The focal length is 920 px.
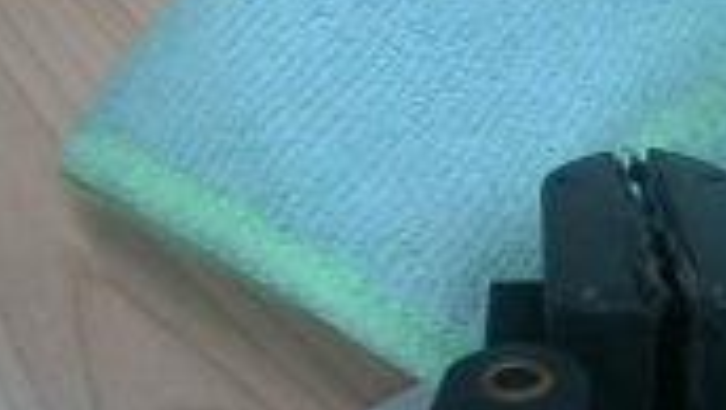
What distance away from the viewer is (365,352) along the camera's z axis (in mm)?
130

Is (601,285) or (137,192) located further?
(137,192)

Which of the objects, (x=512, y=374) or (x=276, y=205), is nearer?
(x=512, y=374)

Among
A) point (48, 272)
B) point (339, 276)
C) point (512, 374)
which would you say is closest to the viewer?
point (512, 374)

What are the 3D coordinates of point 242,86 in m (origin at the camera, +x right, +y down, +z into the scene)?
(-0.017, -0.018, 0.145)

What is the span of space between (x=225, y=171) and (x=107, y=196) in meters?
0.023

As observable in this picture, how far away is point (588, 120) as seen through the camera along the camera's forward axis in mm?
138

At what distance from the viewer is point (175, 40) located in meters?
0.154

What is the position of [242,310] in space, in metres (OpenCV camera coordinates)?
(-0.017, 0.016, 0.143)

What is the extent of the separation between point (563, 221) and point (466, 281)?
36mm

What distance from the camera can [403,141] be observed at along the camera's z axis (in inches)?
5.44

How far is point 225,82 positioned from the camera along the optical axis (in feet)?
0.479

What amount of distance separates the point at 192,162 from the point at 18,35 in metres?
0.055

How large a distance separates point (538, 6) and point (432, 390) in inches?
2.61

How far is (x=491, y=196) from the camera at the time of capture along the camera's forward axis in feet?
0.436

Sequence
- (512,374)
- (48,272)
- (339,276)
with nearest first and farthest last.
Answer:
1. (512,374)
2. (339,276)
3. (48,272)

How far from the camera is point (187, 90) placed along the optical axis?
146 mm

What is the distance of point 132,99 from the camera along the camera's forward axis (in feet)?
0.489

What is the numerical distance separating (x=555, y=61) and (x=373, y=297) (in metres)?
0.050

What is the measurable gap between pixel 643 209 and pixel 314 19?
0.242ft

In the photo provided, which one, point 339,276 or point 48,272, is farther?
point 48,272

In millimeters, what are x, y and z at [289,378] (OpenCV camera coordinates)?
(-10, 25, 140)

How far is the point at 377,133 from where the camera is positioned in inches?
5.48
